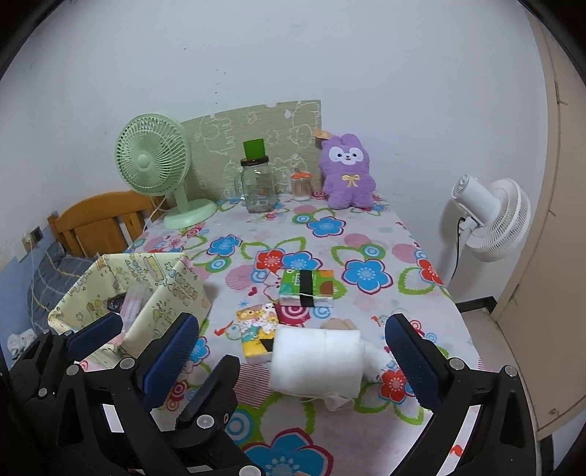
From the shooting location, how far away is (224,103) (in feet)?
1.782

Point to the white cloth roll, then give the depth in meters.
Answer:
(317, 361), 0.189 meters

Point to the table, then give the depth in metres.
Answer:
[370, 223], 0.479 metres

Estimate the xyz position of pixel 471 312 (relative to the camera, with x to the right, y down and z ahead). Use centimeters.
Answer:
(108.0, 37.0, 99.3)

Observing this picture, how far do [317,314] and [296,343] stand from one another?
89mm

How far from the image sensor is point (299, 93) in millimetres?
525

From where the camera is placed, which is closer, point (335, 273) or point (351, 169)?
point (335, 273)

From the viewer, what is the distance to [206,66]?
1.539 ft

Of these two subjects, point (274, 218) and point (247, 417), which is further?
point (274, 218)

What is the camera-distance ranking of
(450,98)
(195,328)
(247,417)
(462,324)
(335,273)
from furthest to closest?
(450,98), (335,273), (462,324), (247,417), (195,328)

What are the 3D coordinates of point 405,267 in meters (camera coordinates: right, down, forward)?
(0.191, 0.028, 0.343)

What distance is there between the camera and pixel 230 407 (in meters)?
0.082

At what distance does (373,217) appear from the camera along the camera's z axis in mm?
503

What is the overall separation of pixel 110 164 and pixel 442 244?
4.467ft

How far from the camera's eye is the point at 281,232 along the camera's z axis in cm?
48.0

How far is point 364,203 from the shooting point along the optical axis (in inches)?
21.16

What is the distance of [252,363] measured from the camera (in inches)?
9.04

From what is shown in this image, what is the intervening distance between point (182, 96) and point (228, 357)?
29.34 inches

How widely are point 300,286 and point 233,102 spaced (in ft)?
1.869
